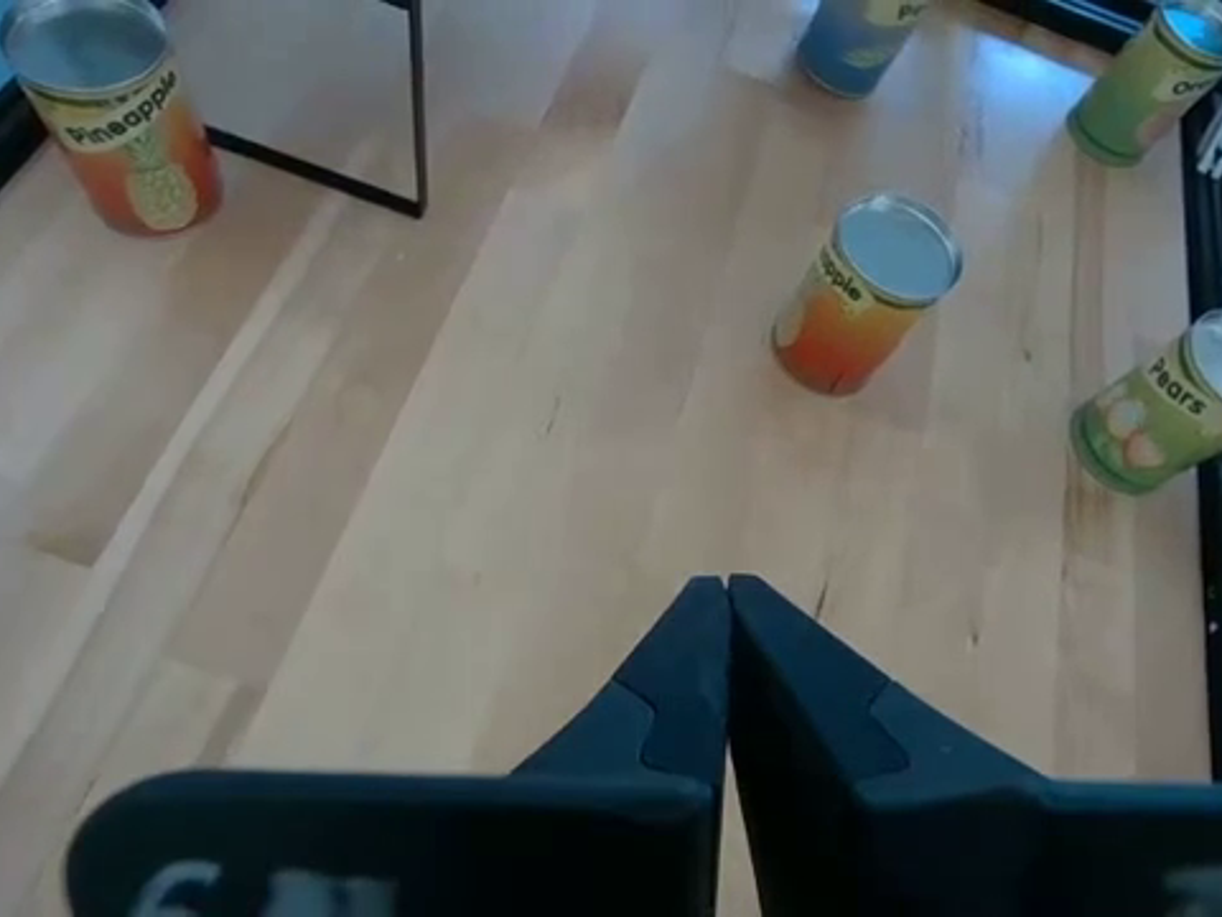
which of the green-labelled can at (1190, 42) and the orange can at (884, 268) does the camera see from farther away the green-labelled can
teleop here, will the orange can at (884, 268) fit between the pads at 4.3 centimetres open? Reply YES or NO. NO
If you measured straight from the green-labelled can at (1190, 42) to the orange can at (884, 268) with a ruler, what would you get? 34.1 centimetres
